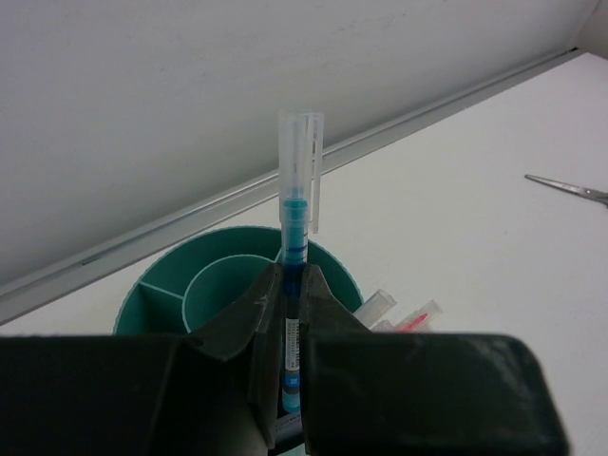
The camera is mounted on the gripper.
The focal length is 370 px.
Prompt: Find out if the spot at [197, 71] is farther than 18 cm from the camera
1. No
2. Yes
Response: 2

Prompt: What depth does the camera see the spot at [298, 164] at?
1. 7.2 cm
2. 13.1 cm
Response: 2

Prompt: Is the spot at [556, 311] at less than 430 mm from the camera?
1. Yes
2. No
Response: 1

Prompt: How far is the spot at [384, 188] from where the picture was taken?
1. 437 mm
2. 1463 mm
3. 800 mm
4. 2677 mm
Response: 1

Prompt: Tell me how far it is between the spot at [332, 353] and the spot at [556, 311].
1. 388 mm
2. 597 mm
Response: 1

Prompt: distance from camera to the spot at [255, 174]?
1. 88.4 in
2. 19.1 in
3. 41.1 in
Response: 2

